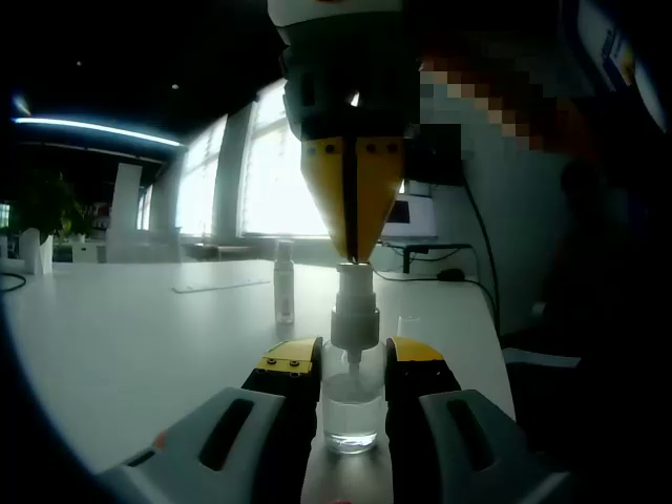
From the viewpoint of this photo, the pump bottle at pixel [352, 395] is 8.5 cm away.
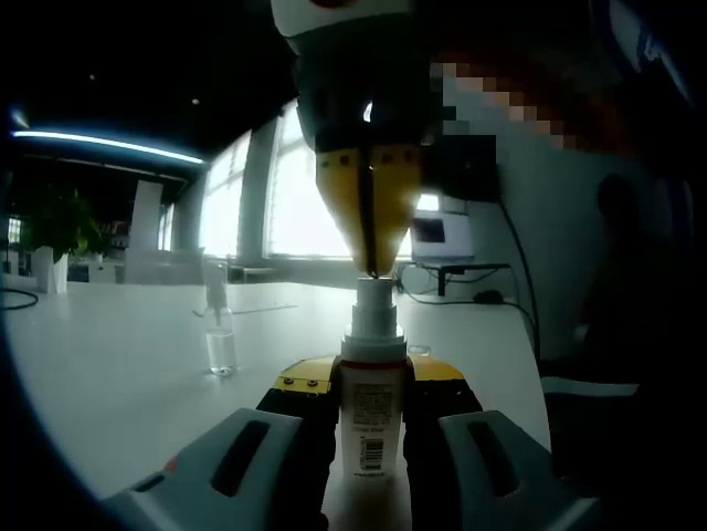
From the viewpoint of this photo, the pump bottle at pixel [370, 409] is 8.4 cm away.
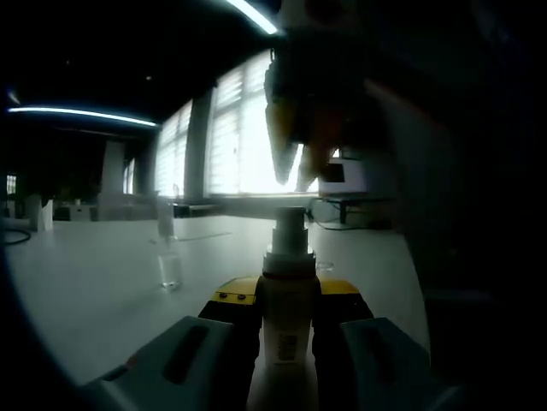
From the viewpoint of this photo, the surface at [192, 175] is 247.4 cm away.
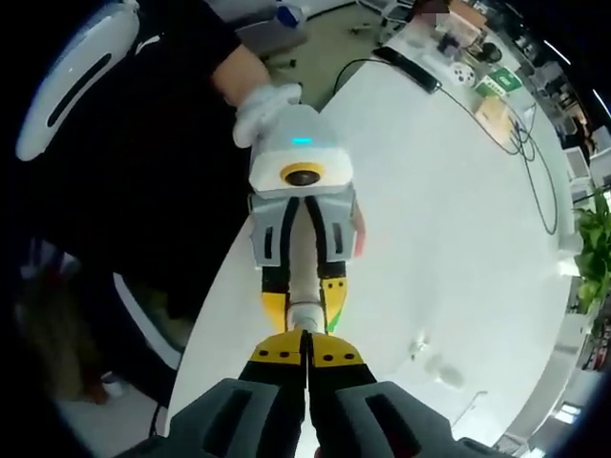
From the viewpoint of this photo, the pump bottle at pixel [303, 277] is 23.6 cm away.
